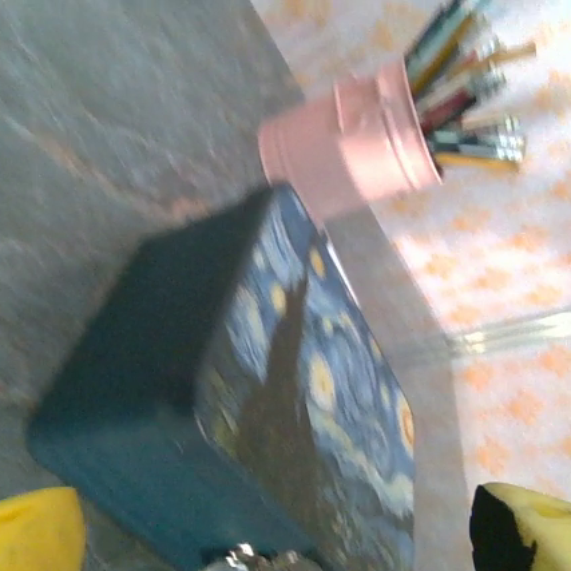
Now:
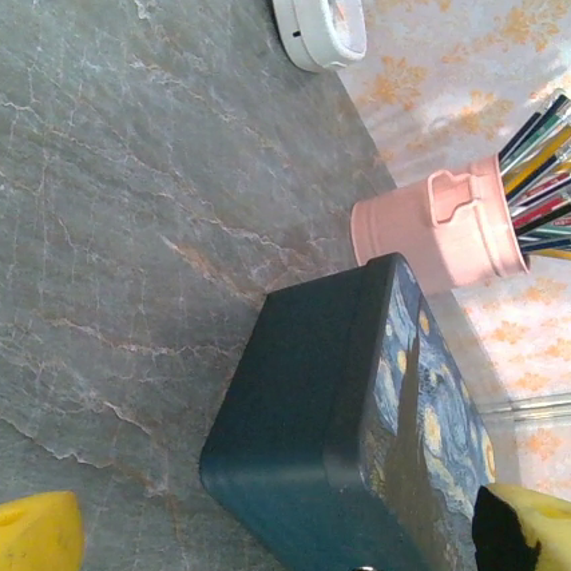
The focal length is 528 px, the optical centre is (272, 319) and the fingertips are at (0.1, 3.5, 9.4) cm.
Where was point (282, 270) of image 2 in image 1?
[174, 177]
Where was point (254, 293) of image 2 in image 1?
[137, 196]
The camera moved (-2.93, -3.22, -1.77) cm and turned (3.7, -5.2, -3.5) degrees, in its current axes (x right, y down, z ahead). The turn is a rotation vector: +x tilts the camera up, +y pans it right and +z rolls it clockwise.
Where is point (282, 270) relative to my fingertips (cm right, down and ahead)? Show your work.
In image 1: (174, 177)
Lens distortion: small
Without the rotation = (174, 177) rotated by (-3.7, 5.2, 3.5) degrees = (232, 210)
Disparity in y = 210 − 270 = -60 px
Pixels from centre = 210 − 319 = -109 px
Depth = (focal length × move down − pixels from centre × move ahead) / disparity = (528 × (-3.22) − (-109) × (-1.77)) / (-60) = (-1700.16 − 192.93) / (-60) = -1893.09 / (-60) = 31.6 cm
Right of the camera = (x − centre x) × depth / focal length = (282 − 272) × 31.6 / 528 = 0.6 cm
Down from the camera = (y − centre y) × depth / focal length = (270 − 319) × 31.6 / 528 = -2.9 cm
From the fingertips = (right, down, depth) − fingertips = (0.6, -2.9, 31.6) − (0.1, 3.5, 9.4) = (0.5, -6.4, 22.2) cm
Would closing now pinch that exact spot? no
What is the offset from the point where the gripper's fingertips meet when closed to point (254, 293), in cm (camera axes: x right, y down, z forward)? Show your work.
In image 1: (137, 196)
Lens distortion: small
Without the rotation = (137, 196) rotated by (-3.7, 5.2, 3.5) degrees = (195, 227)
Disparity in y = 227 − 293 = -66 px
Pixels from centre = 227 − 319 = -92 px
Depth = (focal length × move down − pixels from centre × move ahead) / disparity = (528 × (-3.22) − (-92) × (-1.77)) / (-66) = (-1700.16 − 162.84) / (-66) = -1863 / (-66) = 28.2 cm
Right of the camera = (x − centre x) × depth / focal length = (254 − 272) × 28.2 / 528 = -1.0 cm
Down from the camera = (y − centre y) × depth / focal length = (293 − 319) × 28.2 / 528 = -1.4 cm
From the fingertips = (right, down, depth) − fingertips = (-1.0, -1.4, 28.2) − (0.1, 3.5, 9.4) = (-1.1, -4.9, 18.8) cm
Would closing now pinch that exact spot? no
